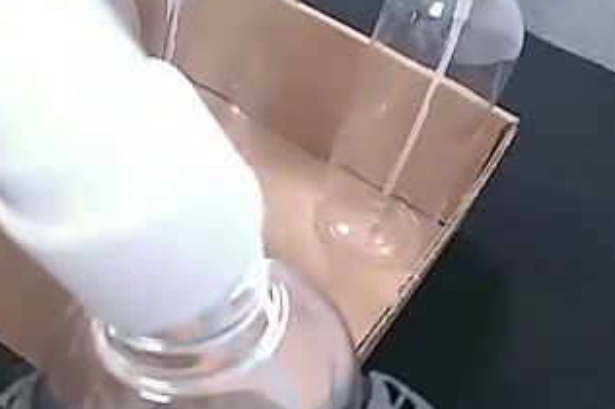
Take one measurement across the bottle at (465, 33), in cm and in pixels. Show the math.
True span ~ 4.0 cm
Edge pixels: (388, 0), (518, 56)
Apparent span = sqrt((518 - 388)**2 + (56 - 0)**2) = 142 px
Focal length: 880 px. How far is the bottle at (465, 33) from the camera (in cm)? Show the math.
Distance from the camera = focal length * true span / apparent span = 880 * 4.0 / 142 = 24.8 cm
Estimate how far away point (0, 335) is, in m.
0.24
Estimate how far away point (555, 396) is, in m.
0.27
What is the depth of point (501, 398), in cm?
26.4
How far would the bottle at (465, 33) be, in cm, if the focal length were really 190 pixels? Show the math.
Distance from the camera = focal length * true span / apparent span = 190 * 4.0 / 142 = 5.4 cm
